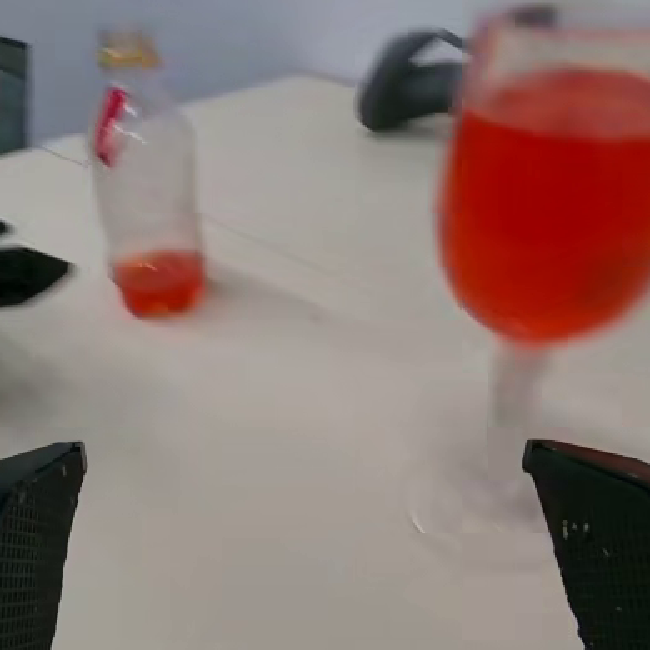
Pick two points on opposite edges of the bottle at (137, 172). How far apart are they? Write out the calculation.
True size ≈ 5.4 cm
Endpoints: (94, 176), (193, 167)
Size in the image = √((193 − 94)² + (176 − 167)²) = 99 px
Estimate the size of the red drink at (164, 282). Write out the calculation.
True size ≈ 5.1 cm
Endpoints: (120, 290), (204, 275)
Size in the image = √((204 − 120)² + (290 − 275)²) = 85 px
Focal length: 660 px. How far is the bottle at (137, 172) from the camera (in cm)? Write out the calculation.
Depth = focal length × true size / size in the image = 660 × 5.4 / 99 = 36.0 cm
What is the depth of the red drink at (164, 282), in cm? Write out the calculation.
Depth = focal length × true size / size in the image = 660 × 5.1 / 85 = 39.6 cm
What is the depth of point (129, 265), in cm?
37.9
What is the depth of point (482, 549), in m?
0.249
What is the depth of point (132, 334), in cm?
38.4
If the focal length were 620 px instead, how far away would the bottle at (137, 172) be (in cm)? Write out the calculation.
Depth = focal length × true size / size in the image = 620 × 5.4 / 99 = 33.8 cm
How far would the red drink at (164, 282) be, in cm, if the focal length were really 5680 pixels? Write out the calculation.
Depth = focal length × true size / size in the image = 5680 × 5.1 / 85 = 340.8 cm
